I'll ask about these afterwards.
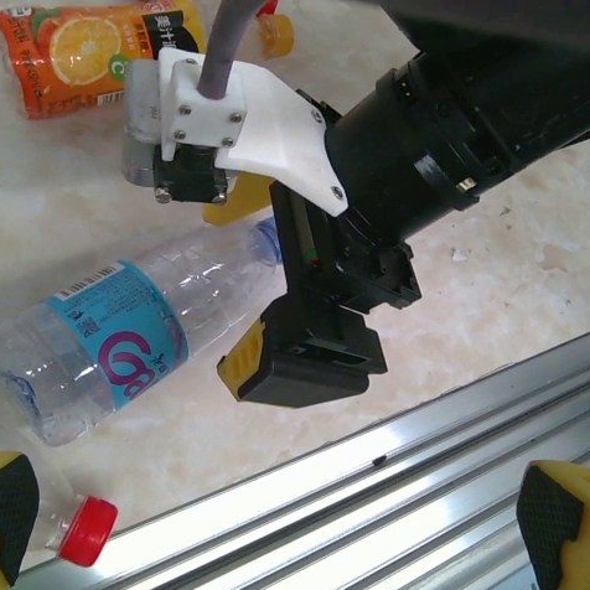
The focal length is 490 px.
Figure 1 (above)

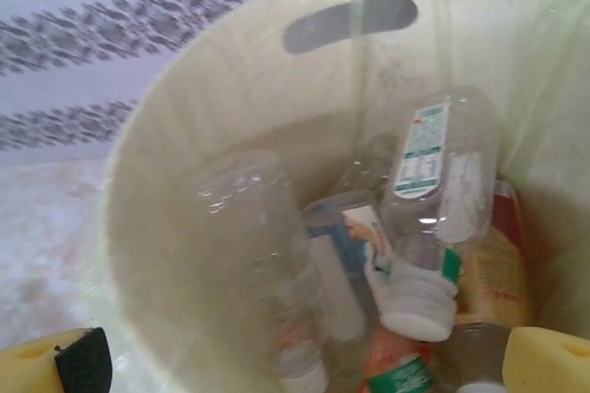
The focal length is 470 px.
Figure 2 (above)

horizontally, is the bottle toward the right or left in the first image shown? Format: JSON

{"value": "left"}

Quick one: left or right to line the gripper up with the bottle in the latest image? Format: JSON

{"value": "right"}

